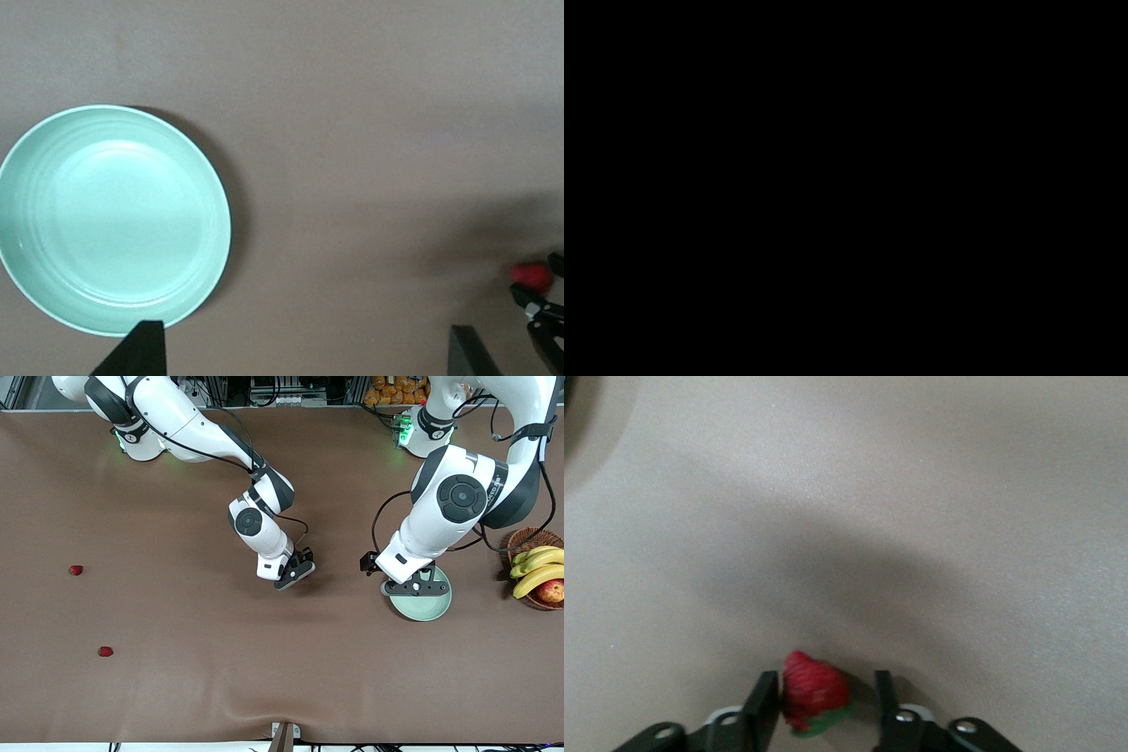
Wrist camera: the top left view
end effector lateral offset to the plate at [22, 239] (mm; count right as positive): -261
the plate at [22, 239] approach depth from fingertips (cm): 25
